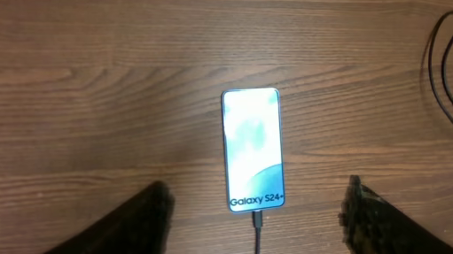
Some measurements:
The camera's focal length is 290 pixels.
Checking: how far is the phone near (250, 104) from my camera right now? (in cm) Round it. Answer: Approximately 38 cm
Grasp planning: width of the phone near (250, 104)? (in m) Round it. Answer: Approximately 0.07 m
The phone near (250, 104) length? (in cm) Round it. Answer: Approximately 16 cm
